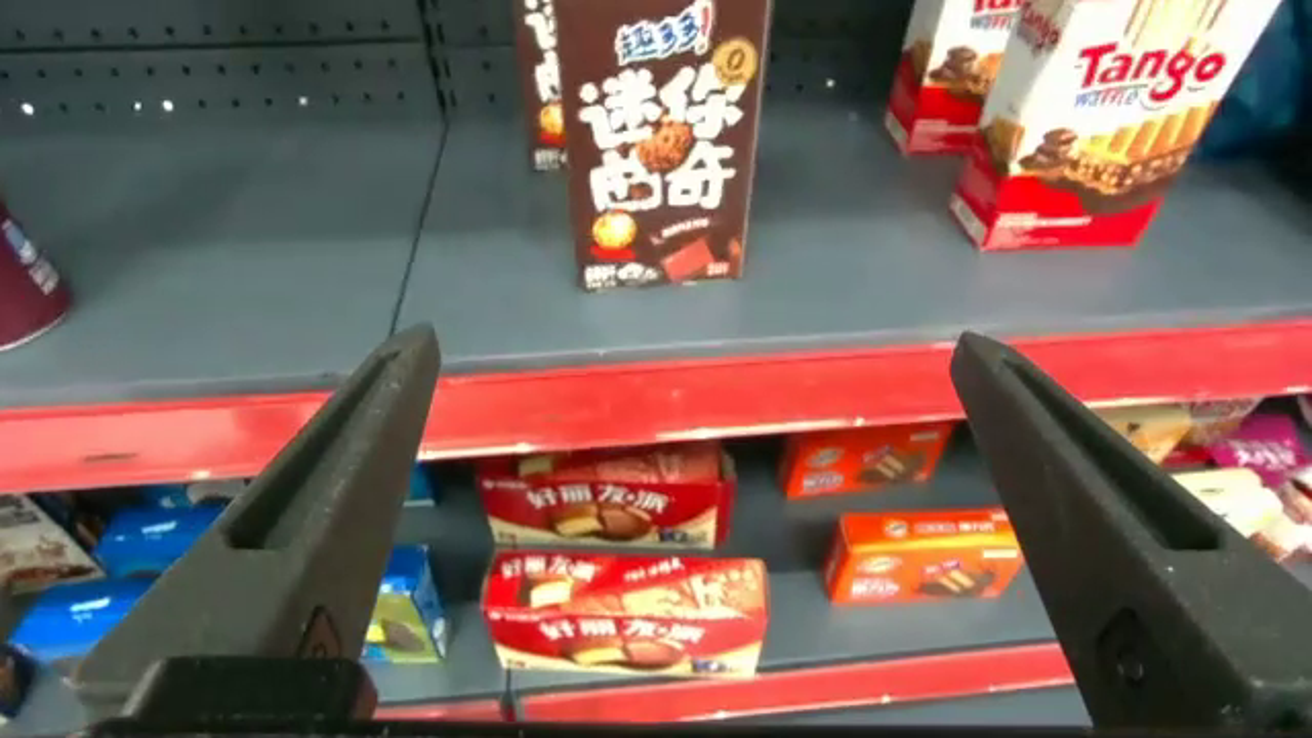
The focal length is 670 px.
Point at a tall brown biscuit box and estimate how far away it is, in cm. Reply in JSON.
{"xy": [663, 58], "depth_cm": 28.4}
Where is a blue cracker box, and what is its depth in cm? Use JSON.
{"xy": [406, 624], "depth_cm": 58.0}
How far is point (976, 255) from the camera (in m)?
0.413
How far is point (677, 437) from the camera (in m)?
0.344
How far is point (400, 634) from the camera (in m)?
0.594
